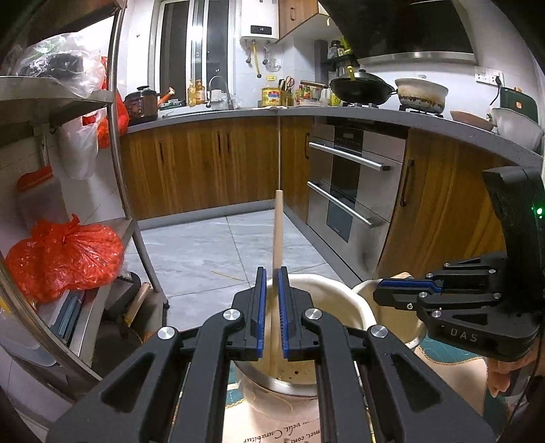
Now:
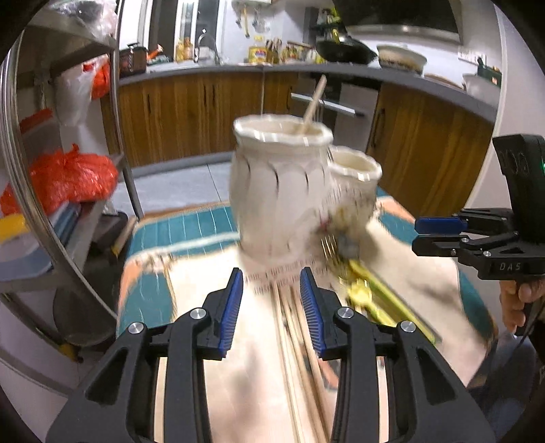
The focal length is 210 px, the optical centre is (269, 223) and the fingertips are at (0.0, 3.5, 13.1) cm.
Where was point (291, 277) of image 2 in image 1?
[307, 435]
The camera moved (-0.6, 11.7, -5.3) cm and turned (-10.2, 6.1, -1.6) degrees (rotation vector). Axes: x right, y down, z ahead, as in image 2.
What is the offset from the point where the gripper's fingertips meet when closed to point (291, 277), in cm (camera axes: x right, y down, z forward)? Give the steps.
Match in image 1: (307, 435)
Lens distortion: too large to triangulate
Depth by eye ≈ 20.5 cm
Right of the camera = (x − centre x) × depth ÷ focal length = (291 − 269) × 20.5 ÷ 210 = 2.1 cm
Down from the camera = (y − centre y) × depth ÷ focal length = (277 − 223) × 20.5 ÷ 210 = 5.3 cm
Offset = (right, down, depth) − fingertips = (2.1, 5.3, 20.5) − (0.0, 3.5, 13.1) = (2.1, 1.8, 7.4) cm
Between the fingers? no
